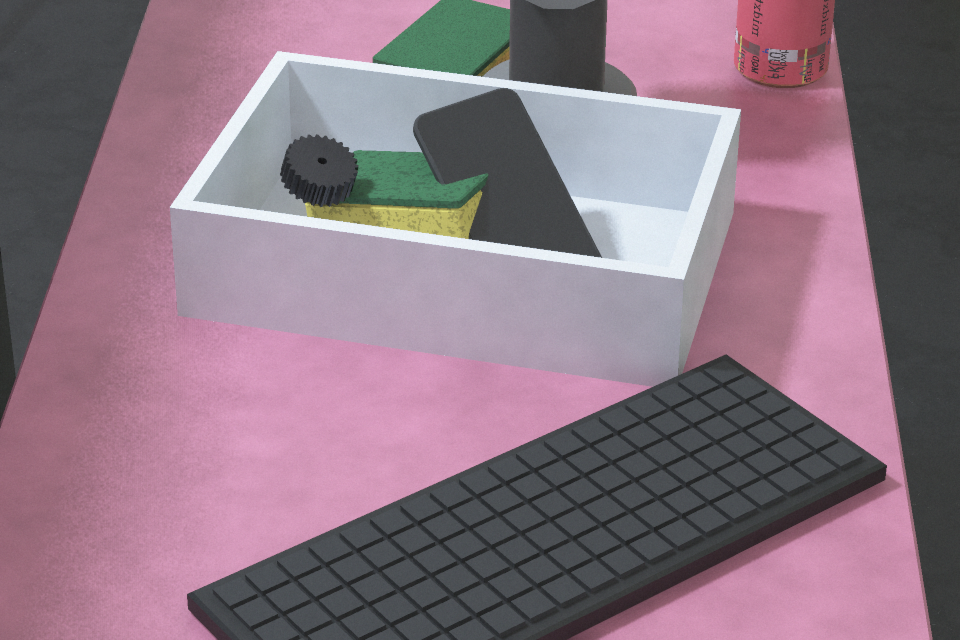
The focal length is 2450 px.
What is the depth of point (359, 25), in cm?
176.7
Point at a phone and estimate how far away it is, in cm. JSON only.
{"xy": [512, 169], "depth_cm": 147.3}
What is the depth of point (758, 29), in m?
1.671
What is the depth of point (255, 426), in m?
1.361
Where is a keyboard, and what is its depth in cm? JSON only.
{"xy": [559, 523], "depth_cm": 126.4}
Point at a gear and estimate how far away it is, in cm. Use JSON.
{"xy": [319, 170], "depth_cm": 145.5}
